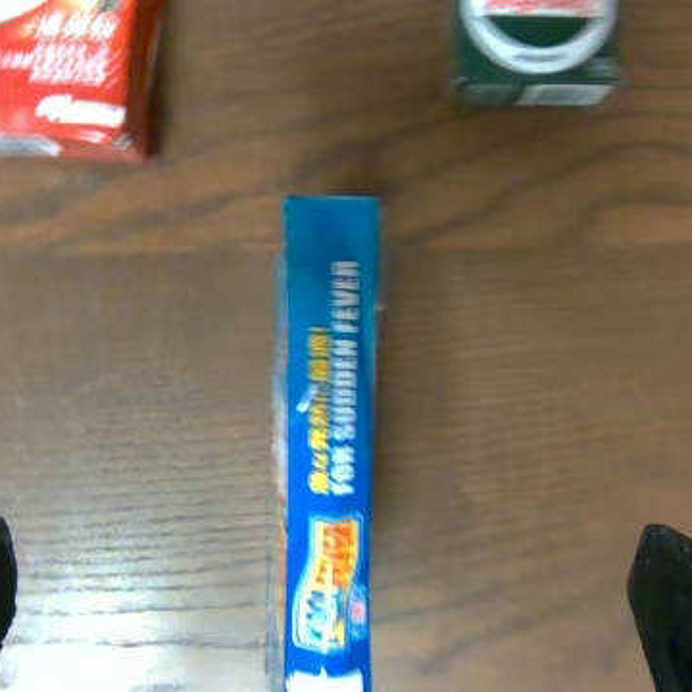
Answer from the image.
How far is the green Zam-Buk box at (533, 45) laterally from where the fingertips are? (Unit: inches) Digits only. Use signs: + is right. 3.2
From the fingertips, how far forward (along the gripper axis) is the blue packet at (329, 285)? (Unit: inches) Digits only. 3.0
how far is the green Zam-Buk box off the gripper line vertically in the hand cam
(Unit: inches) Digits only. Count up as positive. 3.0
